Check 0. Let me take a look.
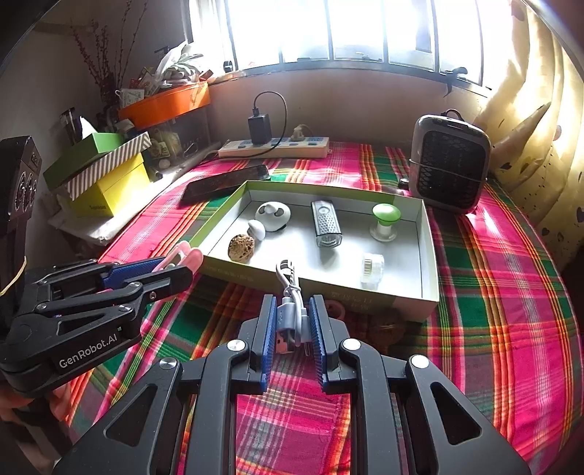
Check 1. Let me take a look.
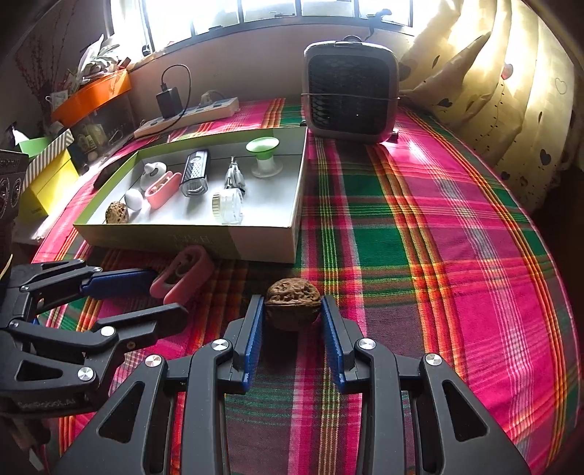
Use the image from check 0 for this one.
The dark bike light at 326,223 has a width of 2.5 cm.
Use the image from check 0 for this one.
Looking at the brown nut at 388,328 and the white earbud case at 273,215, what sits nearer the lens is the brown nut.
